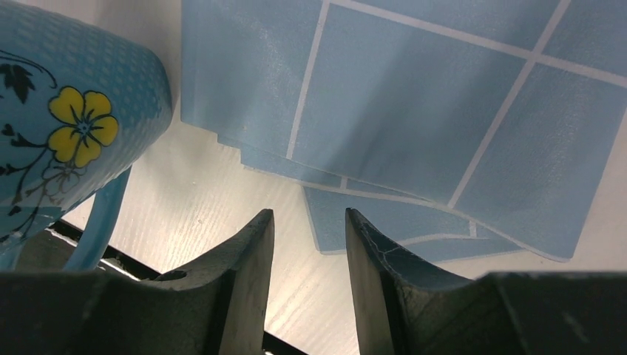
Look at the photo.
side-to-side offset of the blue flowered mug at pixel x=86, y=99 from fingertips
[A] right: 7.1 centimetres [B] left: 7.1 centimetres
B

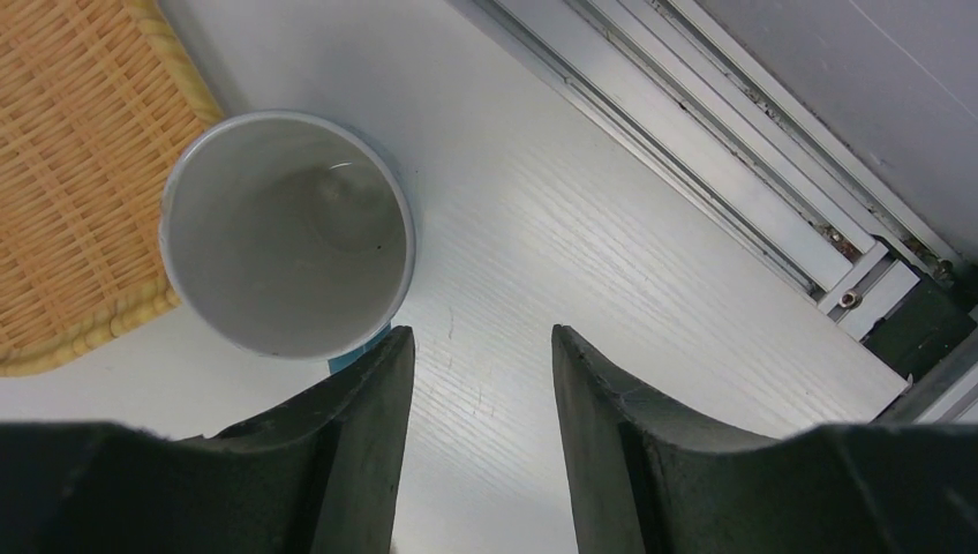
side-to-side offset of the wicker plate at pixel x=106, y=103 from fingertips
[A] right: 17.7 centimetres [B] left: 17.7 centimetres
B

